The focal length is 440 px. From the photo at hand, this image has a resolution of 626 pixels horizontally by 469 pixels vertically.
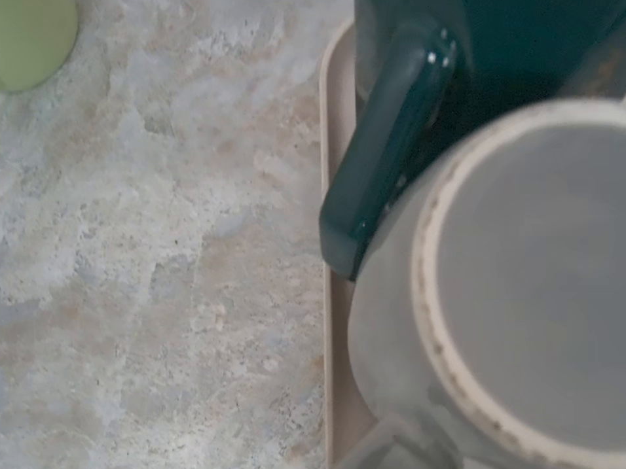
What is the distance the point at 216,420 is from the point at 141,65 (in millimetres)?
162

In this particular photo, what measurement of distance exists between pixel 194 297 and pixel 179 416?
45 millimetres

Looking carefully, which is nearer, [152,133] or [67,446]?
[67,446]

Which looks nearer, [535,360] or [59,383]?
[535,360]

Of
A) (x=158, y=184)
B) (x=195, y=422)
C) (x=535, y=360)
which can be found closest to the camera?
(x=535, y=360)

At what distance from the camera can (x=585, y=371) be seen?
58 millimetres

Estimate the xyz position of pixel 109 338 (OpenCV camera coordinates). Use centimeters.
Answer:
(-8.5, 4.2, 19.2)

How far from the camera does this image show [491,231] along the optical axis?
0.07 m

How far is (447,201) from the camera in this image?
64 mm

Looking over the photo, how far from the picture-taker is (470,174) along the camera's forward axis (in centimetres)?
6.5

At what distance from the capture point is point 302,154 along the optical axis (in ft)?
0.66

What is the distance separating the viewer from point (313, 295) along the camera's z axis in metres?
0.18

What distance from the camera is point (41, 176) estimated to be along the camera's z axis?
22.4 cm

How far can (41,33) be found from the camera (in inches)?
8.88

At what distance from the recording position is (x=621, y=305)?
0.195 ft

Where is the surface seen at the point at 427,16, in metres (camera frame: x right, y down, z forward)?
(0.024, -0.040, 0.093)

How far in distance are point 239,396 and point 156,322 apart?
1.86 inches

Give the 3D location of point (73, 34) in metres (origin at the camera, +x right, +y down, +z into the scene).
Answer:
(-0.115, -0.088, 0.243)

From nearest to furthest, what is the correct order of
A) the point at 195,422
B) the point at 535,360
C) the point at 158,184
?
1. the point at 535,360
2. the point at 195,422
3. the point at 158,184

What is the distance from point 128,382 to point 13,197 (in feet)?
0.33

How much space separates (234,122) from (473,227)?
167 millimetres

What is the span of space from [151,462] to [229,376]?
4.3 cm

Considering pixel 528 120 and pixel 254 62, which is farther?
pixel 254 62
